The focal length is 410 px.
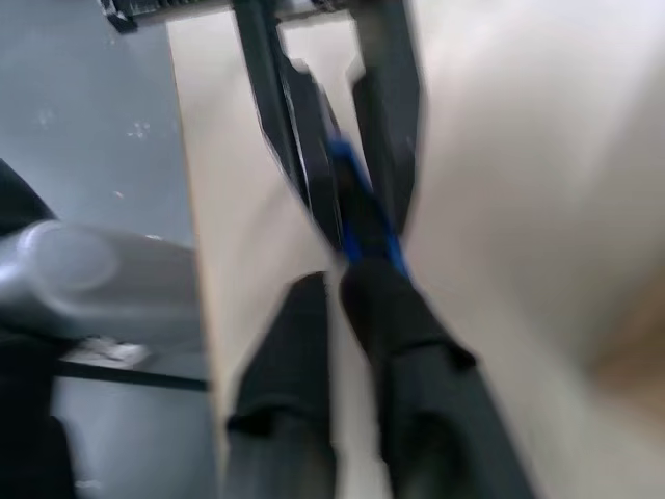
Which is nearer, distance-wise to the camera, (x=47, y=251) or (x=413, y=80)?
(x=413, y=80)

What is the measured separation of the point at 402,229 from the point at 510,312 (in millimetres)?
42

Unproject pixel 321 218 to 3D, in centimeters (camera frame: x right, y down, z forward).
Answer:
(-0.1, -0.8, 10.8)

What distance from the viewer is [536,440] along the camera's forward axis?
10.4cm

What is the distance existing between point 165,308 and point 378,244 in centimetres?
28.2

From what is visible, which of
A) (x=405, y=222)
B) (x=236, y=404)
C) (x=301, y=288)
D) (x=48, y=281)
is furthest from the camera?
(x=48, y=281)

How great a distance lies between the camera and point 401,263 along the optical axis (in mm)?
111

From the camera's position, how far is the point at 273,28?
0.100 meters

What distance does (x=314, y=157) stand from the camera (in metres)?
0.101

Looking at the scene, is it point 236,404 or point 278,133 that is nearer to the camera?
point 236,404

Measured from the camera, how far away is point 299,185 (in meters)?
0.102

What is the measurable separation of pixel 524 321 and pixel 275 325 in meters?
0.081

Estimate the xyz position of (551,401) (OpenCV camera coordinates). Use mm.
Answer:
(59, 40, 107)

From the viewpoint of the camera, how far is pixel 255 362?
0.212 feet

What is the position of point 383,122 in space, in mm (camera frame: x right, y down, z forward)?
(14, -31, 100)

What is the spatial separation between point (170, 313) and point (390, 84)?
0.305m

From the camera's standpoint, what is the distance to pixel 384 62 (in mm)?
100

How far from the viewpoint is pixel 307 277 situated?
0.087 m

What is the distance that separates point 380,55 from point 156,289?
0.963 feet

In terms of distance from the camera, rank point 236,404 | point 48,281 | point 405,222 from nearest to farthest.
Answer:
point 236,404 → point 405,222 → point 48,281

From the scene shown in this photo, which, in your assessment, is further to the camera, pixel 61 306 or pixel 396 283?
pixel 61 306

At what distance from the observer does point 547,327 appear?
0.381ft
